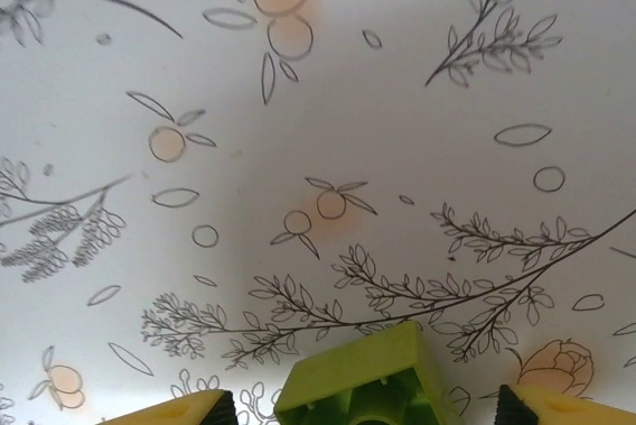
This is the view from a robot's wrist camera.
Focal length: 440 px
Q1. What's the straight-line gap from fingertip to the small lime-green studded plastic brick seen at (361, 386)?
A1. 0.2 in

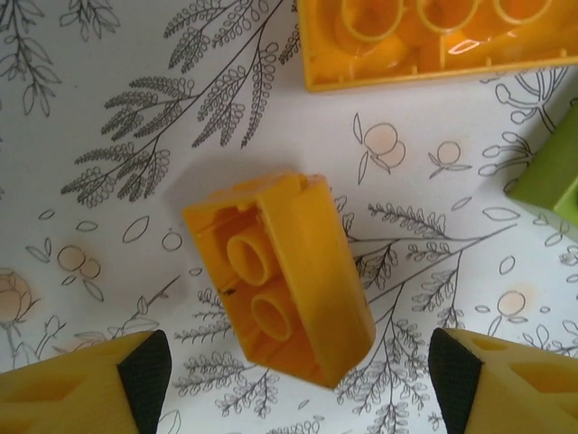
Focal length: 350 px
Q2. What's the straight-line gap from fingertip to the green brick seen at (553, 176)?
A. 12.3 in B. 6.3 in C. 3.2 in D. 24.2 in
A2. C

